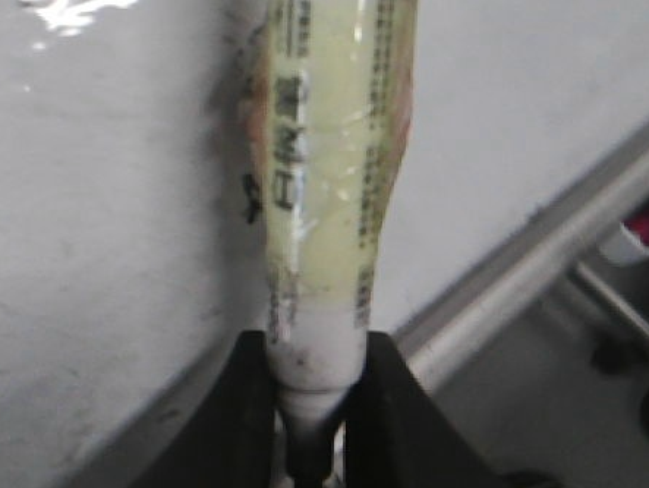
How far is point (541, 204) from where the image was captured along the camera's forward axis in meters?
0.177

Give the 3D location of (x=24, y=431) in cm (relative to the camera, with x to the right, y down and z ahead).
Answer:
(-4.5, 2.8, 11.3)

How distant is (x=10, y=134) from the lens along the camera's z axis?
9.8 cm

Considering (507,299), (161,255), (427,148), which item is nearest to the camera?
(161,255)

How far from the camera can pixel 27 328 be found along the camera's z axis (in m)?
0.108

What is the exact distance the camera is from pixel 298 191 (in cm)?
9.6

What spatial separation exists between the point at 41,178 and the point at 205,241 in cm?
2.9

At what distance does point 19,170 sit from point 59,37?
19 mm

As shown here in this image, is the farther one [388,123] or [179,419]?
[179,419]

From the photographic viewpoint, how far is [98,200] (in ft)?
0.352

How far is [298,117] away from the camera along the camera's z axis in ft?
0.302

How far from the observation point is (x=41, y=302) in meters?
0.108

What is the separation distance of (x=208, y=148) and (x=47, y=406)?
0.153 feet

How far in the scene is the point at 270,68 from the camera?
0.307 feet

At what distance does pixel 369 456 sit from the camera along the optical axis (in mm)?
92

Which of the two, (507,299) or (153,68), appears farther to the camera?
(507,299)

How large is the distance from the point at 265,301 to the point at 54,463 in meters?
0.042

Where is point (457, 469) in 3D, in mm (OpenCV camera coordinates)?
(14, 24, 79)

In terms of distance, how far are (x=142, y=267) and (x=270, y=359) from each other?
0.029 metres

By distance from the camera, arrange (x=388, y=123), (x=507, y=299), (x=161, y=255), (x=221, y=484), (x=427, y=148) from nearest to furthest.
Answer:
(x=221, y=484), (x=388, y=123), (x=161, y=255), (x=427, y=148), (x=507, y=299)

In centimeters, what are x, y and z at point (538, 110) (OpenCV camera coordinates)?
(4.8, -3.0, 16.3)

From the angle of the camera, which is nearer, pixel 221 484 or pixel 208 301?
pixel 221 484
